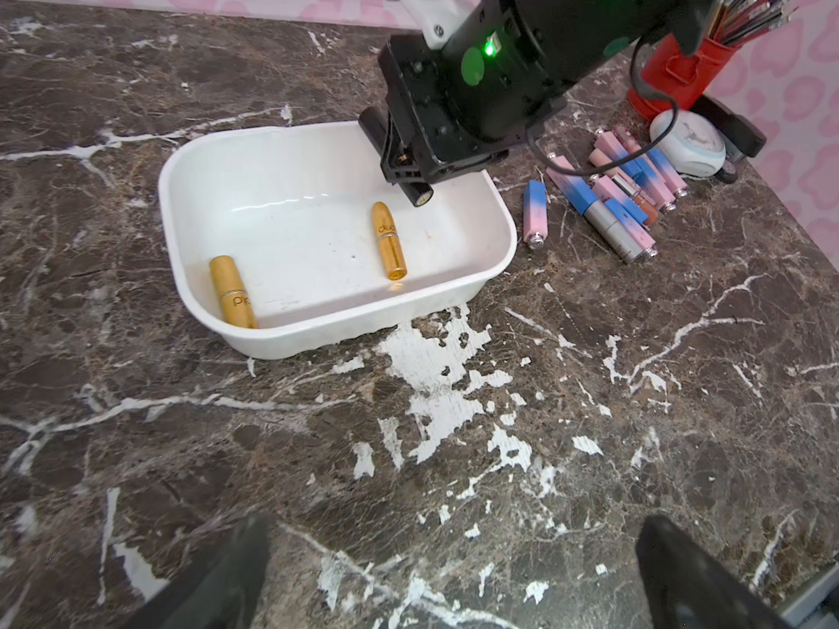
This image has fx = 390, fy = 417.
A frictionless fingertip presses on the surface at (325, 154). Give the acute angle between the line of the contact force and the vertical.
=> ~84 degrees
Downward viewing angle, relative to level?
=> ~60 degrees
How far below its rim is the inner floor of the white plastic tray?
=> ~6 cm
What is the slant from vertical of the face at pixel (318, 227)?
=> ~89 degrees
